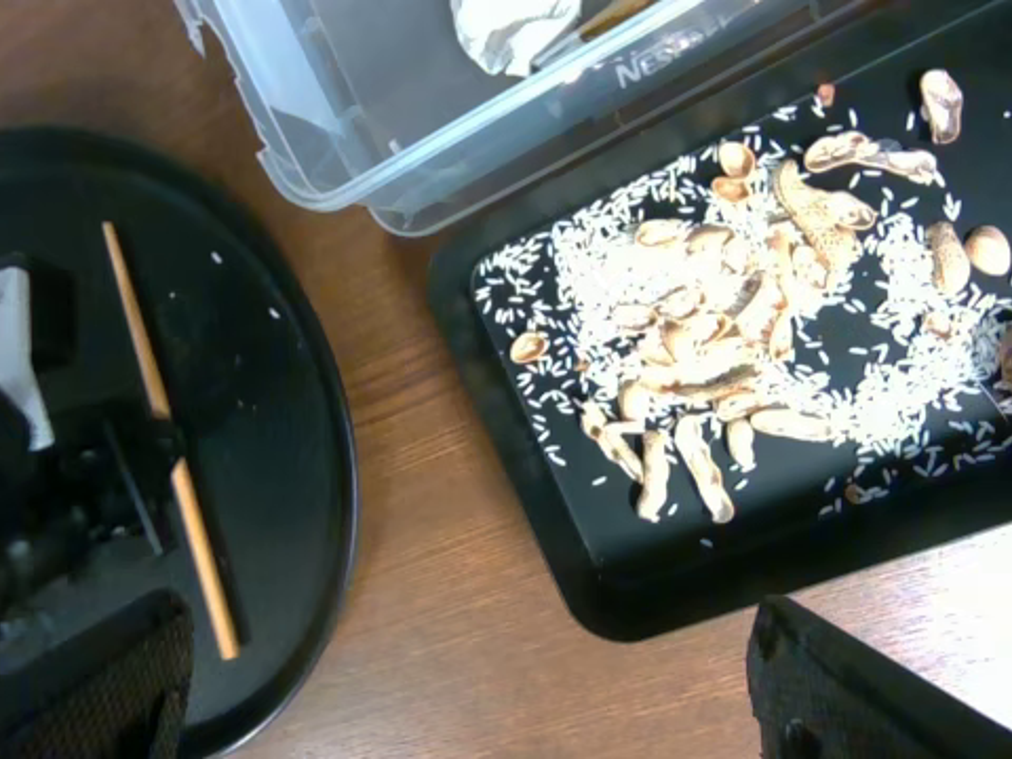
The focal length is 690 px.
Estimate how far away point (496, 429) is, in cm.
31.6
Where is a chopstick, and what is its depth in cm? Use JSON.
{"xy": [188, 504], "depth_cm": 36.8}
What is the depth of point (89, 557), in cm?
26.1
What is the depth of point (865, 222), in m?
0.28
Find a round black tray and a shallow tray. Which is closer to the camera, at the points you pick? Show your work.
Round black tray: at (20, 190), depth ≈ 37.8 cm
Shallow tray: at (648, 576), depth ≈ 31.5 cm
Comparison: 31.5 < 37.8
Answer: shallow tray
